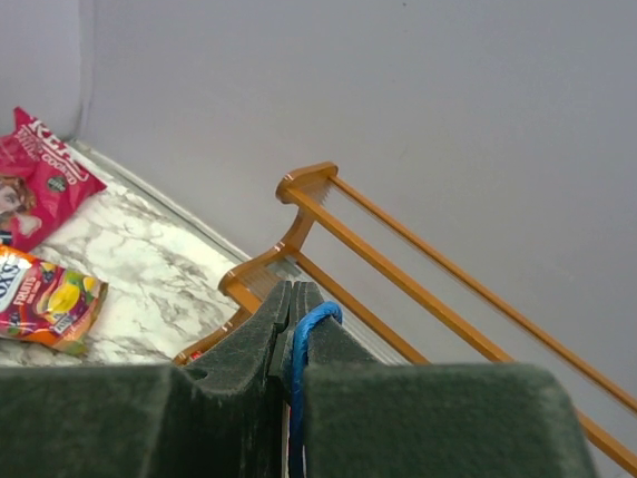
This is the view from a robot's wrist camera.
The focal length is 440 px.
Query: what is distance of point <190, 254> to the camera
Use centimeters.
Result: 77.3 cm
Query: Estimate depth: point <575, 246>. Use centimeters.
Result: 57.1 cm
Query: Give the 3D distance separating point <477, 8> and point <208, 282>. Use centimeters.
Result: 55.8 cm
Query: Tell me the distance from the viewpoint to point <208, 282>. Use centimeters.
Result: 74.0 cm
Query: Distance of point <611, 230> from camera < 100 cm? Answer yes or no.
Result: Yes
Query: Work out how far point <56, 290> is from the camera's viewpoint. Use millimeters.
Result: 564 mm
